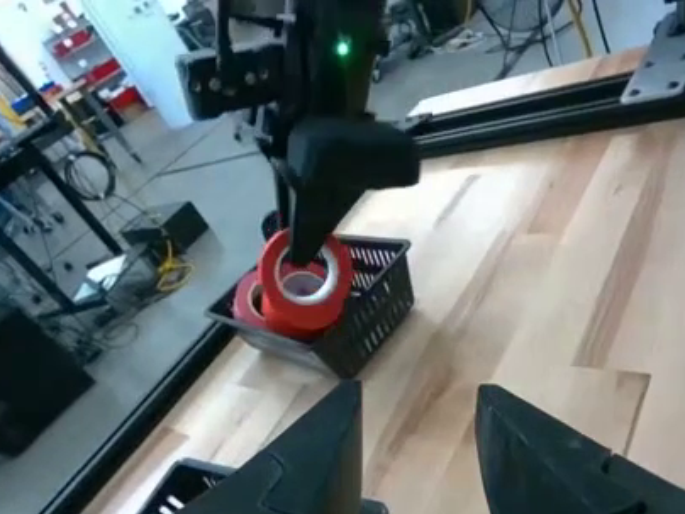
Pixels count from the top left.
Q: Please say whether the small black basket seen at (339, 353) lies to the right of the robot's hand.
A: No.
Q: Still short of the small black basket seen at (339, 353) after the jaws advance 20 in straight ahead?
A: No.
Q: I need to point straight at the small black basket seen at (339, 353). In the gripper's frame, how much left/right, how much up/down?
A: Left 1.3 in and down 4.1 in.
